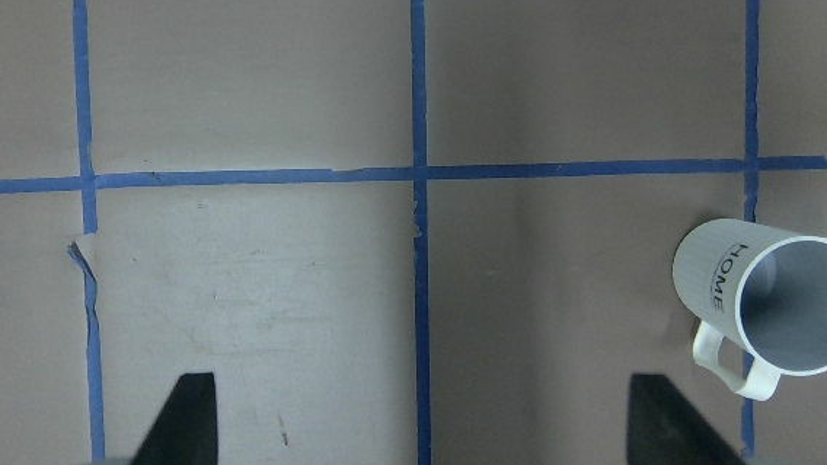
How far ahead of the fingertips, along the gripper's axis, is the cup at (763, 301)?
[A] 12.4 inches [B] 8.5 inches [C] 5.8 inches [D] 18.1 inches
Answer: A
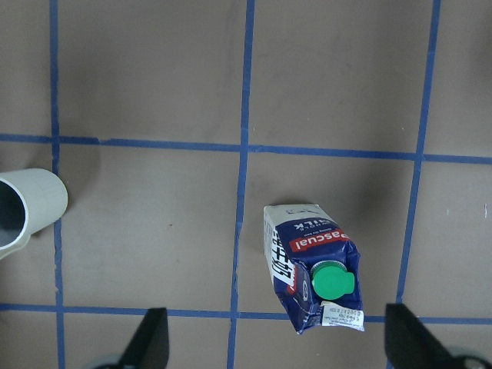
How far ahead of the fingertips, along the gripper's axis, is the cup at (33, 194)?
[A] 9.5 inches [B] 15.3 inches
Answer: A
